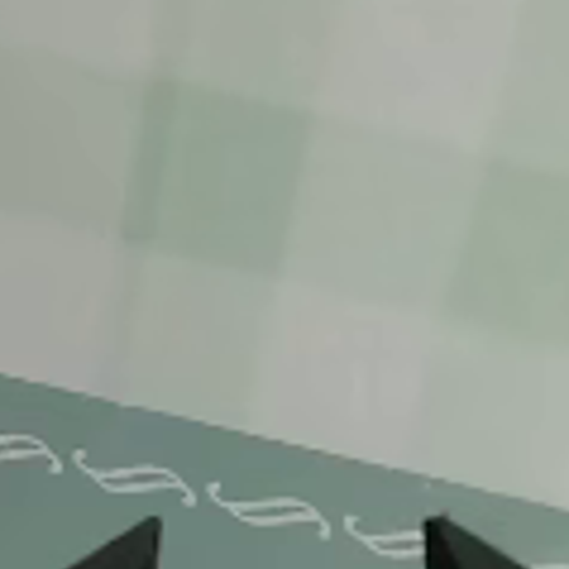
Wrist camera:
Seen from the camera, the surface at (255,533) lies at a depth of 27.9 centimeters.
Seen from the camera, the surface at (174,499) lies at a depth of 27.8 centimeters.
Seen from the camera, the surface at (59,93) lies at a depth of 25.5 centimeters.
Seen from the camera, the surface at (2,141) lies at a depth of 25.9 centimeters.
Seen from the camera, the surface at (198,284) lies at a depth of 26.4 centimeters.
